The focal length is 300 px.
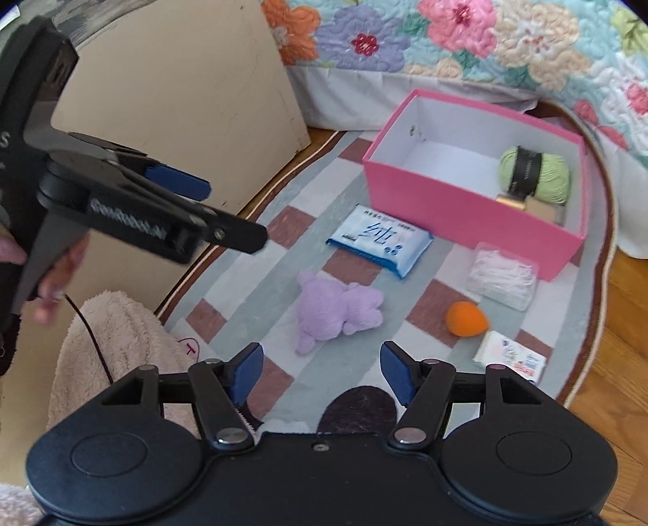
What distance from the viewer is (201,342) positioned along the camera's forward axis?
404mm

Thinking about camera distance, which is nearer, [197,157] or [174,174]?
[174,174]

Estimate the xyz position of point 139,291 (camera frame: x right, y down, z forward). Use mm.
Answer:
(-286, 18, 415)

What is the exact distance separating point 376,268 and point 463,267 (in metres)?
0.117

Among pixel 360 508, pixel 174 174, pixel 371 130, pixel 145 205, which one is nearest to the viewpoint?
pixel 360 508

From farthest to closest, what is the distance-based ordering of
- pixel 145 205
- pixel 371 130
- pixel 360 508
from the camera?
pixel 371 130
pixel 145 205
pixel 360 508

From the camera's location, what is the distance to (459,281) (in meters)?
0.356

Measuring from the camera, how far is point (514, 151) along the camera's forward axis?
34.2 centimetres

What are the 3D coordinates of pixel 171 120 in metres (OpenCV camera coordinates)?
(-0.202, -0.216, 0.329)

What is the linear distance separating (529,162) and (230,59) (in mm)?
455

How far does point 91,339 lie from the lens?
258 mm

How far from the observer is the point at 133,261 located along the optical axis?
38.4 cm

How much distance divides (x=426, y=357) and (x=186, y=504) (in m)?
0.325

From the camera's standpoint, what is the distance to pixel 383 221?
16.13 inches

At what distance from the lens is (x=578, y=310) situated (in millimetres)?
288

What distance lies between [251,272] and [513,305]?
0.365m

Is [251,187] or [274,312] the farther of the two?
[251,187]

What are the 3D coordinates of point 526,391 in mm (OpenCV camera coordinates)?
(60, 33, 69)

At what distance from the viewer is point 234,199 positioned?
489mm

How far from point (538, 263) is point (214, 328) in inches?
17.53

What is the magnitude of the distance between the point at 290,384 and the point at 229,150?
35.9 centimetres

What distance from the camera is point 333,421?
0.314 meters

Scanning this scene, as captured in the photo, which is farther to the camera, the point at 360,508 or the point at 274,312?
the point at 274,312
